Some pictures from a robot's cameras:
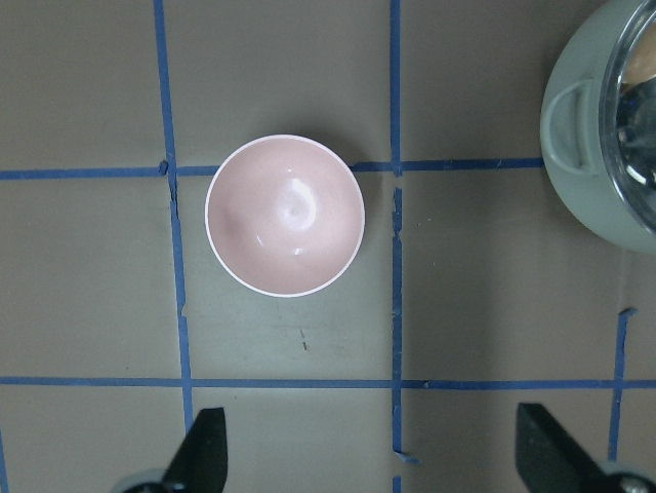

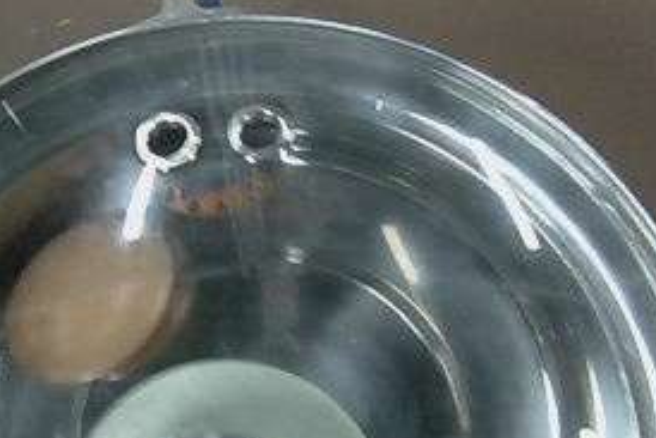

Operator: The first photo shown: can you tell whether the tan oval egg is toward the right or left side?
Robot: Right
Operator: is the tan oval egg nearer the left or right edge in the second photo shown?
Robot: Left
